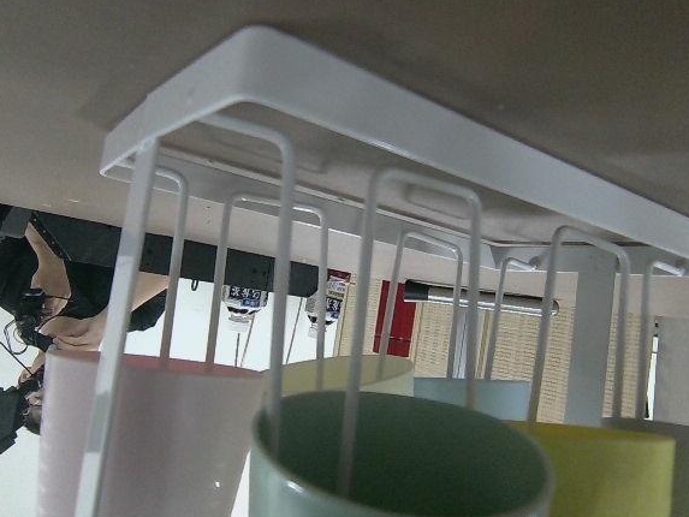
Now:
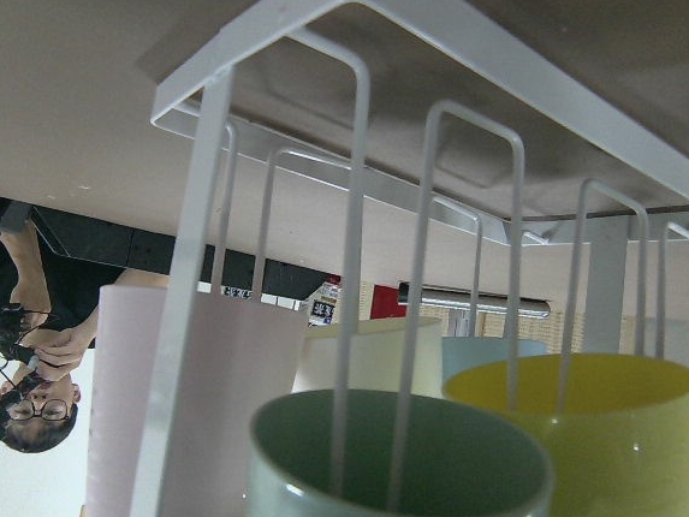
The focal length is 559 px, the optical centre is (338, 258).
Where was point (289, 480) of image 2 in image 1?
on the gripper
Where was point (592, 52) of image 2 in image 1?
[537, 125]
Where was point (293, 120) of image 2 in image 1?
[253, 162]
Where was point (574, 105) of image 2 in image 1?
[523, 175]
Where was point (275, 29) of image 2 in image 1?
[186, 113]
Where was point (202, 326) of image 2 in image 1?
[140, 399]
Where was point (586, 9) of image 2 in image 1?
[519, 91]
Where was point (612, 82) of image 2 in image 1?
[567, 148]
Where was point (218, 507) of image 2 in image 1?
out of view
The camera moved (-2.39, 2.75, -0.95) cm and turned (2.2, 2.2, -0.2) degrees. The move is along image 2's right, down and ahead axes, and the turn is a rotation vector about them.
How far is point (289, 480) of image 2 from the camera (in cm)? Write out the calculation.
Same point in image 1: it moves with the camera, so can't triangulate
Estimated depth: about 11.4 cm
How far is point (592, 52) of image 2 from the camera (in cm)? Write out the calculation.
Same point in image 1: (537, 125)
Lens distortion: small
Without the rotation = (537, 125) rotated by (-2.2, -2.2, 0.2) degrees = (512, 150)
Disparity in y = 150 - 52 = 98 px
Pixels from centre = 150 - 258 = -108 px
Depth = (focal length * move down - pixels from centre * move ahead) / disparity = (559 * 2.75 - (-108) * (-0.95)) / 98 = (1537.25 - 102.6) / 98 = 1434.65 / 98 = 14.6 cm
